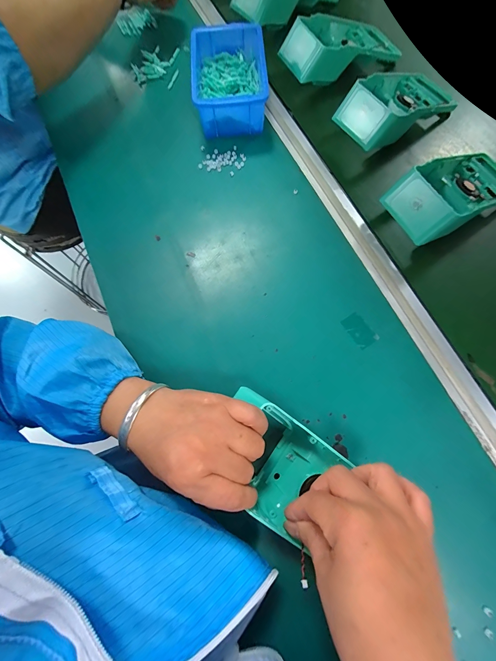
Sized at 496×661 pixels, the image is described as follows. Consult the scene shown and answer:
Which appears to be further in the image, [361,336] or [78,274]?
[78,274]

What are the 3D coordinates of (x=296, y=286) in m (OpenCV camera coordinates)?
(0.058, -0.052, 0.326)

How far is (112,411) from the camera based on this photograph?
233mm

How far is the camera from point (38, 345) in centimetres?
25.6

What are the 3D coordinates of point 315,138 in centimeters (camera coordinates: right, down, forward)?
(9.8, -27.8, 39.4)

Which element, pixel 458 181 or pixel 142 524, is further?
pixel 458 181

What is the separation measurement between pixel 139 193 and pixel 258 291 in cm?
23.2

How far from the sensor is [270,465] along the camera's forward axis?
26.5 centimetres

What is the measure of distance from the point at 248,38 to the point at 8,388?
1.752 feet

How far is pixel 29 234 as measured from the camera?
646 mm

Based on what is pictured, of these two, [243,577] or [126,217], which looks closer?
[243,577]

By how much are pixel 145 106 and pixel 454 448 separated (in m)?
0.618

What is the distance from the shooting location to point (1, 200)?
530 mm

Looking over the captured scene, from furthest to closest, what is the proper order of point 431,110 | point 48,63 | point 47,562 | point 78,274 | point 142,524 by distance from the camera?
point 78,274, point 431,110, point 48,63, point 142,524, point 47,562

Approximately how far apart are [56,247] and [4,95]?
43.1 centimetres

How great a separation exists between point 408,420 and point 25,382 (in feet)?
1.185

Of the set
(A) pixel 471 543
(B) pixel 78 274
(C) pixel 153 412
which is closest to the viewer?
(C) pixel 153 412

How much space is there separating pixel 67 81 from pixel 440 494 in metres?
0.667

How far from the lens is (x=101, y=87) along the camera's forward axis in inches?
16.75

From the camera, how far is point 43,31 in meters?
0.304

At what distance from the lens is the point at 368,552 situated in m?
0.155

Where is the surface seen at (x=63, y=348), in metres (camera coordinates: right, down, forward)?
(-0.171, 0.017, 0.254)

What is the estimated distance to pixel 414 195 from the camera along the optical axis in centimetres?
31.1
